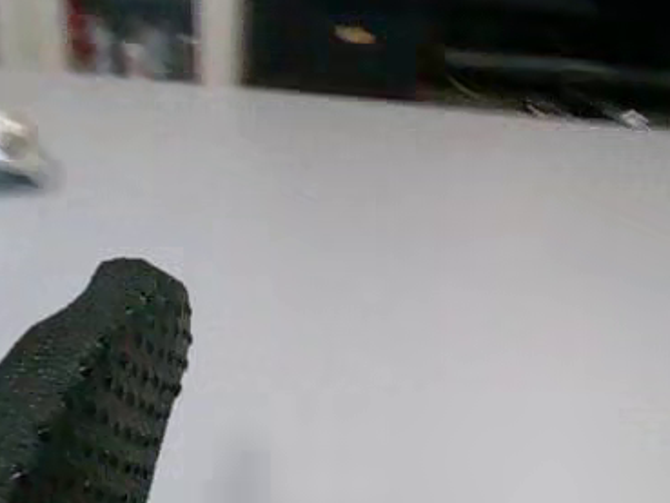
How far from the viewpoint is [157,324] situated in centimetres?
9.1

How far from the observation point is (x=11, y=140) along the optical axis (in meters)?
0.555

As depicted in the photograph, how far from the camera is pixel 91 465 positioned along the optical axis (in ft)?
0.240

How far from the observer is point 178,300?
98 millimetres

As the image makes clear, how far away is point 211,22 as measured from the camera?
124.8cm

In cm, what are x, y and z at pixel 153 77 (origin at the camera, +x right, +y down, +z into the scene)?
(-33.1, -31.8, 135.5)

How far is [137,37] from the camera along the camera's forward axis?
133.7 cm

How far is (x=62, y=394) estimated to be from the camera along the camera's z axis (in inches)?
2.70

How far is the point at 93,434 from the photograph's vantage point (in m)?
0.073

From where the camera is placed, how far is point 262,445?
0.316 meters
